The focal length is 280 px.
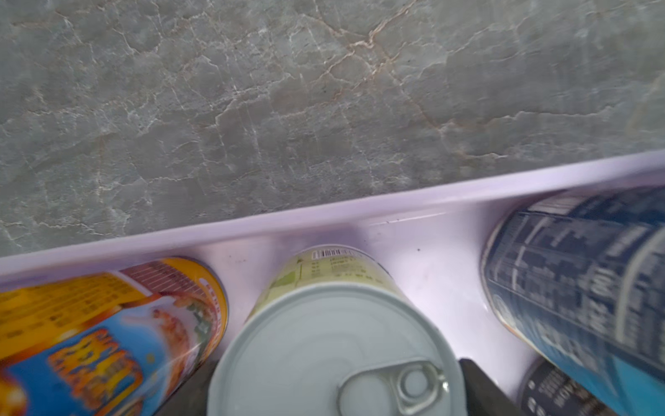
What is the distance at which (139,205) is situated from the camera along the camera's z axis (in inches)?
7.20

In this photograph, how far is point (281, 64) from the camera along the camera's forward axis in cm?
17.6

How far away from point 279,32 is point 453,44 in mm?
105

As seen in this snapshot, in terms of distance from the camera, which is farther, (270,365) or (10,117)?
(10,117)

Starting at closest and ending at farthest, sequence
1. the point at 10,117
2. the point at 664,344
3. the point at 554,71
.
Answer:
1. the point at 664,344
2. the point at 554,71
3. the point at 10,117

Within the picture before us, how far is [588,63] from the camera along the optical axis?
16.5 centimetres

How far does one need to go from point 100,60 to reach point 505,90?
25.4 centimetres

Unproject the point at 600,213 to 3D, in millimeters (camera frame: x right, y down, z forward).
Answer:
(100, 2, 105)

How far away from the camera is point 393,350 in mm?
78

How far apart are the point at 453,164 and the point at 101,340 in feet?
0.603

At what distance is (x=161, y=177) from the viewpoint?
0.182 meters

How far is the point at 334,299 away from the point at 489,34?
0.577 ft

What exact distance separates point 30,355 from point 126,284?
0.045m

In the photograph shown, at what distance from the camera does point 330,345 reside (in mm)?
79

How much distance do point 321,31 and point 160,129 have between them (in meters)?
0.117

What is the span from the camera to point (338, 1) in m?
0.174

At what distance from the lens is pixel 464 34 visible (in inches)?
6.68

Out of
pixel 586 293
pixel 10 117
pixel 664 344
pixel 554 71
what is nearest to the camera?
pixel 664 344

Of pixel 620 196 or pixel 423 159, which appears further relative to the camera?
pixel 423 159

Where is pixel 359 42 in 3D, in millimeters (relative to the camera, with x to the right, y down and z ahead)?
(17, -94, 173)

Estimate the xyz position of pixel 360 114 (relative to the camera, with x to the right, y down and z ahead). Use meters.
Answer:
(0.017, -0.053, 0.173)

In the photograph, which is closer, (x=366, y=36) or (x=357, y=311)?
(x=357, y=311)

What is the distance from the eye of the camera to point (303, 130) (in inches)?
6.90
